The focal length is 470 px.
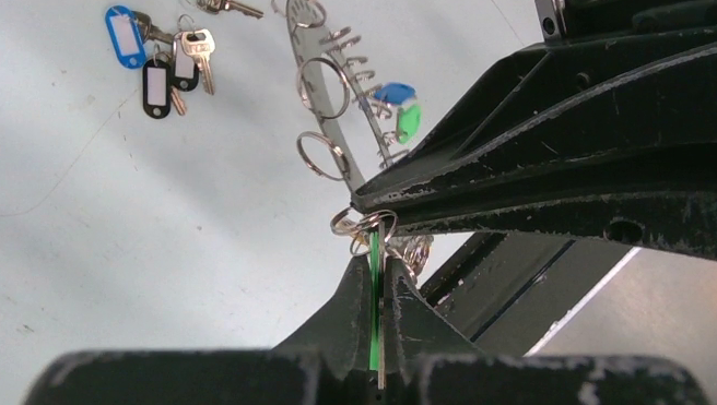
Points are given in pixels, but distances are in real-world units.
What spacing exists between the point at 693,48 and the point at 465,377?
0.350 ft

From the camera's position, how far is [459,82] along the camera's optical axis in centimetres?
44.0

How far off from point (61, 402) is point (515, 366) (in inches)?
1.26

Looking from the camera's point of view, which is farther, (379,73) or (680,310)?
(680,310)

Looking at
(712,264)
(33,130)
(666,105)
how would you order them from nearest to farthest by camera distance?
(666,105)
(33,130)
(712,264)

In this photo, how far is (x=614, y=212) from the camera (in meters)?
0.12

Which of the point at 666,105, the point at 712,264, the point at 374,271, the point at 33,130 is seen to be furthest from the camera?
the point at 712,264

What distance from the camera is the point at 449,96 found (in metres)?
0.44

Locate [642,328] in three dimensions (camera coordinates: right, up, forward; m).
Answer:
(0.328, -0.145, 0.521)

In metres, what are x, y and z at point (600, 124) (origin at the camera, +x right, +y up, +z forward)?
(0.060, 0.019, 0.113)

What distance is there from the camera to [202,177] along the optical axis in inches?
16.65

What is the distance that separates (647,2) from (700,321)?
55.3 centimetres

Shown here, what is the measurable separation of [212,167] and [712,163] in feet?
1.25

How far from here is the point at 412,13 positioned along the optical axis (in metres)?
0.42

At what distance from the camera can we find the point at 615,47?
0.12 meters

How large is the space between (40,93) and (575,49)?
1.355 feet

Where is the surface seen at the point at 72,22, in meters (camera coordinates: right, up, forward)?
(-0.227, 0.144, 0.386)

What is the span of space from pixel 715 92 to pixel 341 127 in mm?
352

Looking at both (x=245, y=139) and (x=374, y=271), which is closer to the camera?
(x=374, y=271)

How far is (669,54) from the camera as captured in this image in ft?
0.35

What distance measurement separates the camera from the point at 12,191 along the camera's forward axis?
0.40 metres

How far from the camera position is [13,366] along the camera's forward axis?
42.9cm
